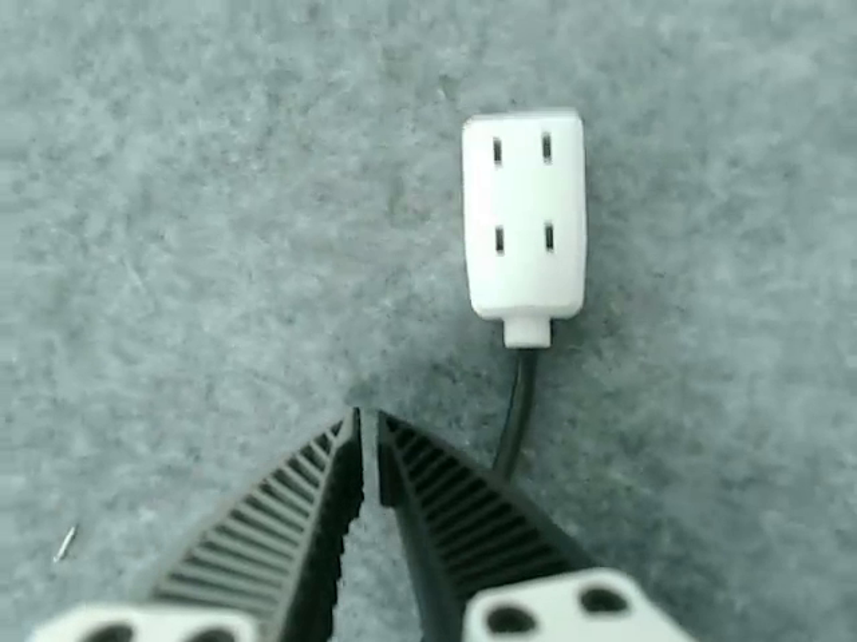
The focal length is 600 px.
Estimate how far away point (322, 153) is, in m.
0.18
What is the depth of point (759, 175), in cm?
16.5
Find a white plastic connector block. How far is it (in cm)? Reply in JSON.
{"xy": [522, 159], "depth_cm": 14.8}
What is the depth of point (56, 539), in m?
0.17
